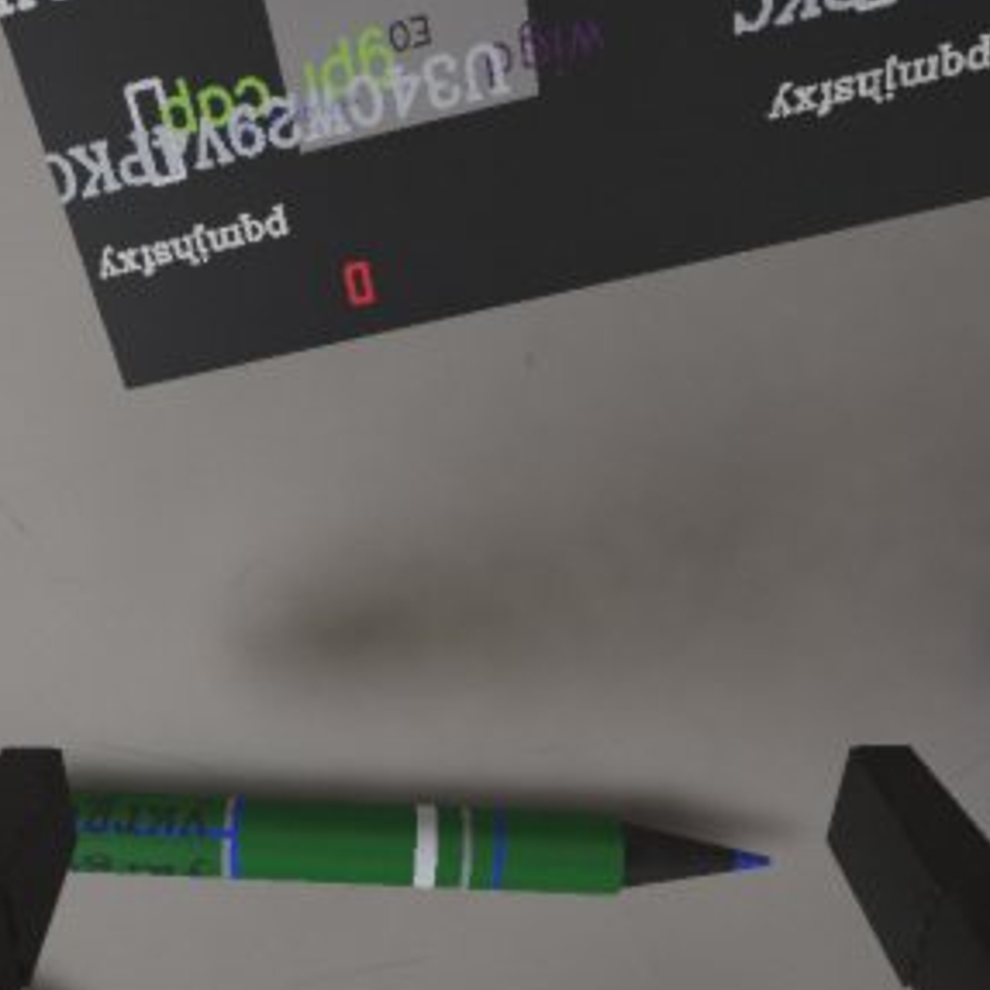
<question>fingers -> the marker: lateral, vertical, depth?
[1] left 1cm; up 2cm; forward 2cm [2] left 1cm; down 2cm; forward 2cm</question>
<answer>2</answer>
